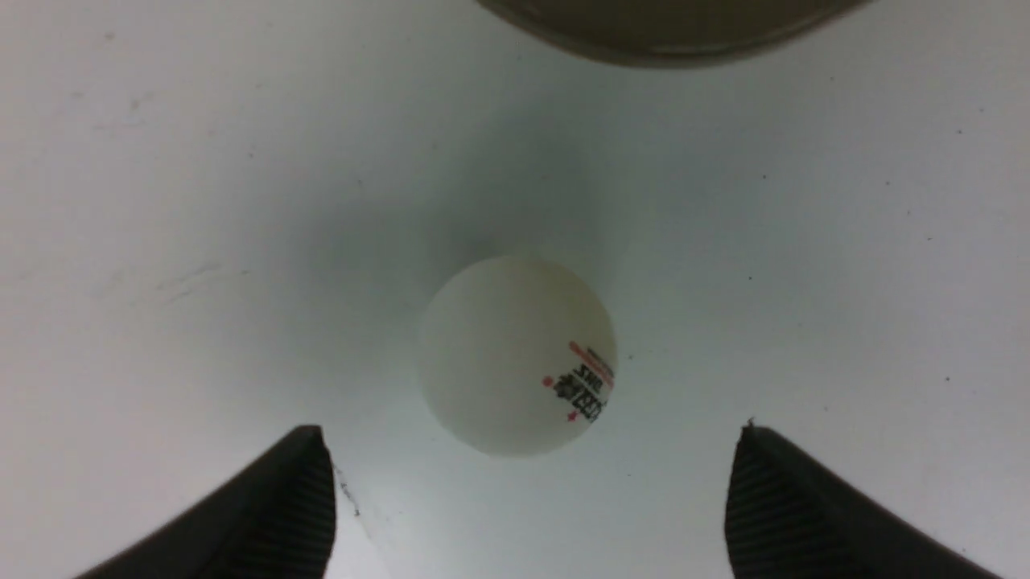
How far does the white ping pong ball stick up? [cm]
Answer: roughly 3.9 centimeters
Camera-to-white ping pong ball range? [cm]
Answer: roughly 12.4 centimeters
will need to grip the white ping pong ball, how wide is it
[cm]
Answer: roughly 3.6 centimeters
